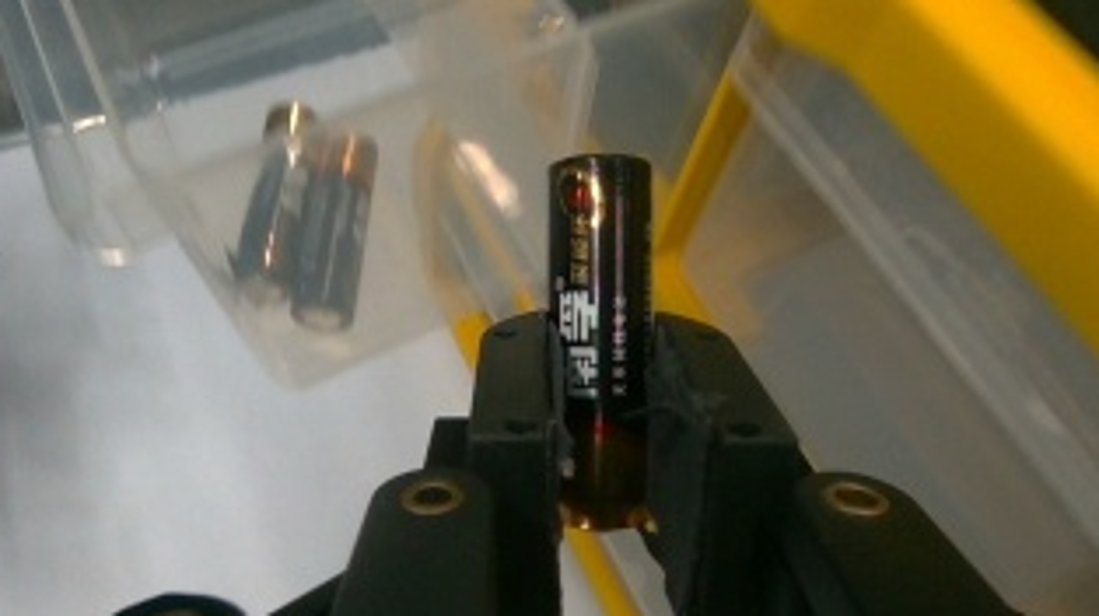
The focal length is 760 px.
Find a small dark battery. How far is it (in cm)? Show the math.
Position in the image: (600, 183)
Edges: (600, 155), (600, 526)
Size in the image = 526 − 155 = 371 px
Actual size ≈ 4.4 cm
Distance = focal length × actual size / size in the image = 760 × 4.4 / 371 = 9.0 cm
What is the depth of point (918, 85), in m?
0.098
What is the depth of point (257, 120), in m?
0.471
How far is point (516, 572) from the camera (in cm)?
7.8
